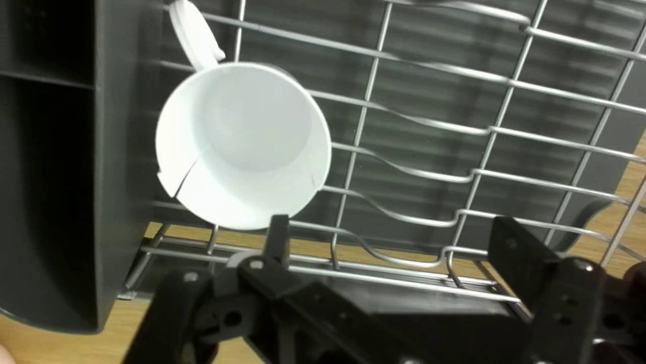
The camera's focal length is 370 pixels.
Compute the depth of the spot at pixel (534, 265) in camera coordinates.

about 12.8 cm

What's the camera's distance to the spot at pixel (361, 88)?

about 24.5 cm

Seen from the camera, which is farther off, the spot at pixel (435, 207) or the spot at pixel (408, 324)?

the spot at pixel (435, 207)

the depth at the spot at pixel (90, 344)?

about 34.8 cm

